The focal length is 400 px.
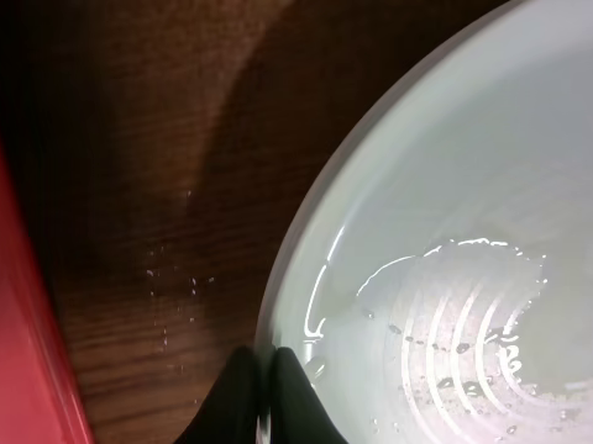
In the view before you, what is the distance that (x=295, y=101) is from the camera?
0.320 ft

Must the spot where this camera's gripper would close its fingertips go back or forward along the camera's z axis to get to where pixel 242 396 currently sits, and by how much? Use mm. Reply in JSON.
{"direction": "back", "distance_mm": 26}

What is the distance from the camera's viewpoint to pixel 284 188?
0.337ft

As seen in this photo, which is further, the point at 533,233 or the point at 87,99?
the point at 533,233

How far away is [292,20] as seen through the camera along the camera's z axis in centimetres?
9.2

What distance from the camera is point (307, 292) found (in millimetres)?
105

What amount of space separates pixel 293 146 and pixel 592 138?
7.6 cm

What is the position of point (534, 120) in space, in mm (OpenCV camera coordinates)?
(59, -25, 104)

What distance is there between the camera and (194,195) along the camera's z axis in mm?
99

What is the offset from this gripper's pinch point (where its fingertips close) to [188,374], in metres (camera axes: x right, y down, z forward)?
(-0.023, 0.009, 0.018)

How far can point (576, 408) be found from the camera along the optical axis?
131 mm

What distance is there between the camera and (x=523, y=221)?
112 millimetres

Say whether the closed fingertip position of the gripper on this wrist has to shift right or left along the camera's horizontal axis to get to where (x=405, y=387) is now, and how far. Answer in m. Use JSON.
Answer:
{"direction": "right", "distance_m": 0.040}

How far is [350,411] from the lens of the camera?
0.117 meters

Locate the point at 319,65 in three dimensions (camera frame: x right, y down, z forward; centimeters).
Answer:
(0.5, -3.7, 9.6)

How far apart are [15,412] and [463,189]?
0.449ft

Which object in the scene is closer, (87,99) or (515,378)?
(87,99)

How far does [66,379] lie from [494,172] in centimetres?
12.8

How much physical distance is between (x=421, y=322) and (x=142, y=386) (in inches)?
3.20

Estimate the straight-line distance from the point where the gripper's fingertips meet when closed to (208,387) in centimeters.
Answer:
3.0

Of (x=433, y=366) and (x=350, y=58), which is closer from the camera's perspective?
(x=350, y=58)

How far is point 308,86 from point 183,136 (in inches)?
1.28

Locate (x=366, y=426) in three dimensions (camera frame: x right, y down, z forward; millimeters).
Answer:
(20, 60, 119)

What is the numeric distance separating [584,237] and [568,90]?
0.134 feet

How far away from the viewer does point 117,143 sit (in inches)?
3.64
